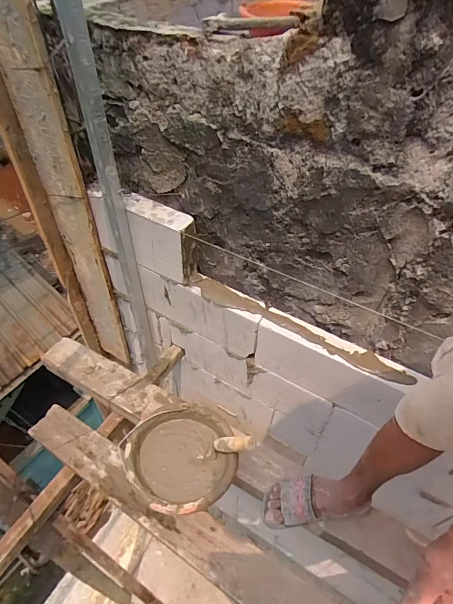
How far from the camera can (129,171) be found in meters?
1.078

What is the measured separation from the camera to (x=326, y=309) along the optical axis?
3.412 ft

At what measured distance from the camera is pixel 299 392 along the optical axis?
1178mm

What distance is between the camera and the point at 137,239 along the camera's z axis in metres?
1.088

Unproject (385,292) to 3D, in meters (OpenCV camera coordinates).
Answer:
(0.377, -0.022, 0.891)

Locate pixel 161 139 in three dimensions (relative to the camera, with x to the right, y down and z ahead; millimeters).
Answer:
(-161, -406, 936)

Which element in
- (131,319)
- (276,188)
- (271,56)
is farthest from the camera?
(131,319)

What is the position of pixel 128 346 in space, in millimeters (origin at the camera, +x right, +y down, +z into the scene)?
(-433, 196, 1653)

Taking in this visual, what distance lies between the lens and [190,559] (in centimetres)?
89.1

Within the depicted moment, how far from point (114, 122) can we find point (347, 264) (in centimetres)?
70.6

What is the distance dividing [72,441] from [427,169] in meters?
1.104

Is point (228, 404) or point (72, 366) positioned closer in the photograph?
point (72, 366)

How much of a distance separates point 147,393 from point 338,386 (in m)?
0.576

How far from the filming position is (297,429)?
4.329ft

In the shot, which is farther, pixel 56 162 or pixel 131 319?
pixel 131 319

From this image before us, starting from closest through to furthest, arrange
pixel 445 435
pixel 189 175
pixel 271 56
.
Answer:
pixel 445 435 → pixel 271 56 → pixel 189 175

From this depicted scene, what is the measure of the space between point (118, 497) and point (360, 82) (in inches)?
42.55

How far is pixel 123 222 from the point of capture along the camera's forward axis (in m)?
1.036

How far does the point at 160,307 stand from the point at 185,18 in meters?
0.970

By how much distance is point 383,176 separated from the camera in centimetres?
72.3

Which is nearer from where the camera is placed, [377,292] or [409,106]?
[409,106]

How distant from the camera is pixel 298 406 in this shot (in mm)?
1230

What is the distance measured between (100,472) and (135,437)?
0.208m
